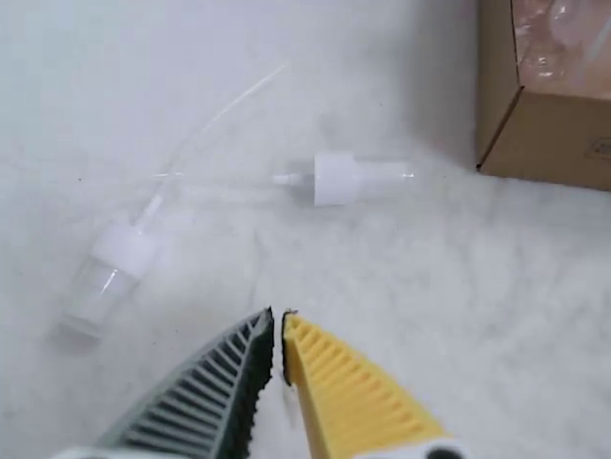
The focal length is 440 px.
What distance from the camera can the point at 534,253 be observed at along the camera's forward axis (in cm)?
18.6

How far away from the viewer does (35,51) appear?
0.259 meters

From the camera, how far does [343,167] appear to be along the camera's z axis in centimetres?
19.9

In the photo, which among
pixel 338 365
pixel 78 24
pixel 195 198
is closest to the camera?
pixel 338 365

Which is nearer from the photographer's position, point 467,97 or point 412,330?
point 412,330

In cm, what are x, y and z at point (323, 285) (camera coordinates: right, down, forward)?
(0.8, 2.4, 18.8)

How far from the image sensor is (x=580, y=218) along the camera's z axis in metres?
0.192

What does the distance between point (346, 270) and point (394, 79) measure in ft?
0.361

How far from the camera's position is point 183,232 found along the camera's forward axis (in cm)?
20.2

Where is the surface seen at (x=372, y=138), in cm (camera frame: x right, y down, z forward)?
(3.3, -4.5, 21.6)

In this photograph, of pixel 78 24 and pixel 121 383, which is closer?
pixel 121 383

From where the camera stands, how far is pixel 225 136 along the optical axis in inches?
8.74

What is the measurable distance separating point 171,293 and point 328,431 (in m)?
0.122

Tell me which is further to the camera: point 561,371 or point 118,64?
point 118,64

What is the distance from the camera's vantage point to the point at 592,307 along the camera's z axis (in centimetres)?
17.4

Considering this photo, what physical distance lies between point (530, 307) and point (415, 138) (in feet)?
0.304

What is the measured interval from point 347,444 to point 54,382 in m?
0.147

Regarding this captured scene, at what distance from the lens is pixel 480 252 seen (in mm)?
187

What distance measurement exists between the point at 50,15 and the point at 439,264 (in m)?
0.277

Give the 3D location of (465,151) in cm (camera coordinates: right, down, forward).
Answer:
(7.7, -3.7, 21.1)

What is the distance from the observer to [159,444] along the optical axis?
0.257ft

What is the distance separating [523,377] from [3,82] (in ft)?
0.986

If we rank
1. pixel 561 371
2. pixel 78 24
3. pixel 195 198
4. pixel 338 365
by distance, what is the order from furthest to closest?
1. pixel 78 24
2. pixel 195 198
3. pixel 561 371
4. pixel 338 365
